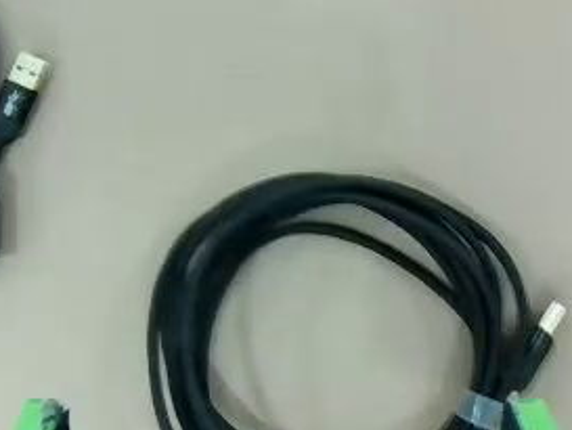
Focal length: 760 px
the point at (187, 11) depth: 292mm
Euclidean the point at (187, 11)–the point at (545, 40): 143mm
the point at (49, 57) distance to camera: 295mm
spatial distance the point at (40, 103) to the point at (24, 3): 46mm
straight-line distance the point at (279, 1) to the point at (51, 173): 114mm
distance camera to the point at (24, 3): 297mm
